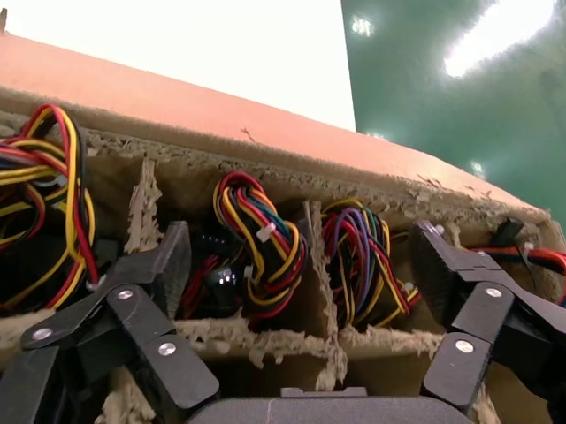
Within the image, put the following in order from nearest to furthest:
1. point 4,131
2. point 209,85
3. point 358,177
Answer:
point 4,131 → point 358,177 → point 209,85

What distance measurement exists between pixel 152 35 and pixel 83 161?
36.8cm

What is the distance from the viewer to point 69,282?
0.15 metres

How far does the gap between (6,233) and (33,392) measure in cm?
14.8

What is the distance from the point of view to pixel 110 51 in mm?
411

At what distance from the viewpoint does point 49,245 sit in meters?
0.20

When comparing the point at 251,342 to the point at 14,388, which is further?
the point at 251,342

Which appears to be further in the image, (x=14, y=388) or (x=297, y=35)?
(x=297, y=35)

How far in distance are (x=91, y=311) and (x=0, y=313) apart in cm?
11.3

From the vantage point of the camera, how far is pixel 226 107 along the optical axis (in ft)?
0.78

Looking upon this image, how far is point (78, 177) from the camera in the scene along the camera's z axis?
0.13 m

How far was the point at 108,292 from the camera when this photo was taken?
0.341 ft

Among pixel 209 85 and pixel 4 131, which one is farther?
pixel 209 85

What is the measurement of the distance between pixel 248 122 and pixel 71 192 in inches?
4.55

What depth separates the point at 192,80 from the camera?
1.455 ft

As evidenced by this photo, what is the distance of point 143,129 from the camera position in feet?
0.56

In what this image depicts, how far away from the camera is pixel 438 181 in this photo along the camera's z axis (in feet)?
0.81

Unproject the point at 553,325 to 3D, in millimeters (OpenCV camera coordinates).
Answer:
(65, 27, 93)

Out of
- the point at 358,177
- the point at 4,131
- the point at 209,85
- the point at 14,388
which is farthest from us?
the point at 209,85

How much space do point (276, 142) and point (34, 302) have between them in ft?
0.47

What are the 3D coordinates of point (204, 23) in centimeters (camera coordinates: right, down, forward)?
(-9.9, -23.8, 48.5)

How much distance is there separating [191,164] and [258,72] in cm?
34.7

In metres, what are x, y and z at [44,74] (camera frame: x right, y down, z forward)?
(-0.112, -0.065, 0.178)
